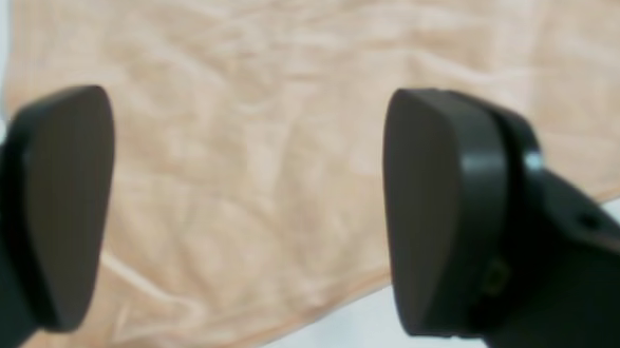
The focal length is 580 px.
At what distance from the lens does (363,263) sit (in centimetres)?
21.0

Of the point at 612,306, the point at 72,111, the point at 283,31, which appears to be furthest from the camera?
the point at 283,31

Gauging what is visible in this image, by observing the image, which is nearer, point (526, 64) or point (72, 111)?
point (72, 111)

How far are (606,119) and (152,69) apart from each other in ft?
0.677

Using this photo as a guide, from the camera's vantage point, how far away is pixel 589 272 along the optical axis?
7.3 centimetres

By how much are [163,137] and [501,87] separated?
149 millimetres

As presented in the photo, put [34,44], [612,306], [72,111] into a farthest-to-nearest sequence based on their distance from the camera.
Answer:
[34,44] → [72,111] → [612,306]

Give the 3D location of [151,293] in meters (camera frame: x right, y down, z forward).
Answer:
(-0.065, 0.049, 0.231)

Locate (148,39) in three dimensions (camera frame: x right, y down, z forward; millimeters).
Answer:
(-88, -73, 305)

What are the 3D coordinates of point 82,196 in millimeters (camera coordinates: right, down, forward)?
(-41, 4, 101)

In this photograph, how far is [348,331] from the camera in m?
0.201

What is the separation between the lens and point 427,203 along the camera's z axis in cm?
9.4

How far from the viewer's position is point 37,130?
84mm

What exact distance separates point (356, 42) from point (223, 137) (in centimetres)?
7.3

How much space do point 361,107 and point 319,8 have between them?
6.3 cm

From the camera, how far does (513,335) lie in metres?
0.089

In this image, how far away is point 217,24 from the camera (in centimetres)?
29.1

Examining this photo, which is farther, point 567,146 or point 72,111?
point 567,146

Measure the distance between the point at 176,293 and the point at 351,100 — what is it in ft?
0.351

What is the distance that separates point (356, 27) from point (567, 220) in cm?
19.5

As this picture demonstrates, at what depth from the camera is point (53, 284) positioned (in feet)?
0.289

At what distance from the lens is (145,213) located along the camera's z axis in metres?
0.251
